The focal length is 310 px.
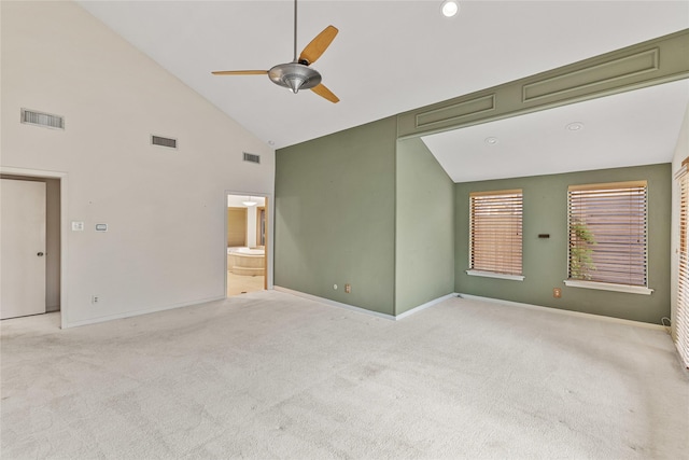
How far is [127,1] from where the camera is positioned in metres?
3.70

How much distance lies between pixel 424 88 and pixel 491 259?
133 inches

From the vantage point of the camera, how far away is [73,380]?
268 cm

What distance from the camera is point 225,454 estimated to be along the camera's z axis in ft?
6.03

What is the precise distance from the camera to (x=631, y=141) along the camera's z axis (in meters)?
3.83

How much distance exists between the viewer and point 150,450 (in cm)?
186

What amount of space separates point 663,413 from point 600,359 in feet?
3.18

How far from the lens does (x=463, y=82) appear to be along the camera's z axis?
3566 mm

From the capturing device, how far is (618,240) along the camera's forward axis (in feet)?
14.6

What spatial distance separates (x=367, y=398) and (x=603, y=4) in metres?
3.60

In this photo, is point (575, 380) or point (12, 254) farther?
point (12, 254)

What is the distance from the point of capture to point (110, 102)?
4.37 metres

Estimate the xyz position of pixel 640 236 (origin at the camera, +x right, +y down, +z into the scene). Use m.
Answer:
(4.11, 0.09, 4.30)

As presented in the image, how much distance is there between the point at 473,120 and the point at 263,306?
4.18 meters

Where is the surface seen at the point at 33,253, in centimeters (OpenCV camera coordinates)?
(-465, 35, 462)

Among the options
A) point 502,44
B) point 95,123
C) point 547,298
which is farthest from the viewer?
point 547,298

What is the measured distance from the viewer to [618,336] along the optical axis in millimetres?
3818

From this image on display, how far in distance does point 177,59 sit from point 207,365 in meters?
4.24

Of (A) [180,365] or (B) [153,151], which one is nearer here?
(A) [180,365]

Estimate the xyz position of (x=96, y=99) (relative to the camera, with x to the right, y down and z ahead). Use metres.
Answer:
(-3.42, -1.80, 4.26)

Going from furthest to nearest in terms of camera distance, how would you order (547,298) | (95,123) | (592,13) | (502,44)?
(547,298) → (95,123) → (502,44) → (592,13)

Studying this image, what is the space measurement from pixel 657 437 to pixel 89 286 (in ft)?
19.7

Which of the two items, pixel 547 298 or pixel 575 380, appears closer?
pixel 575 380
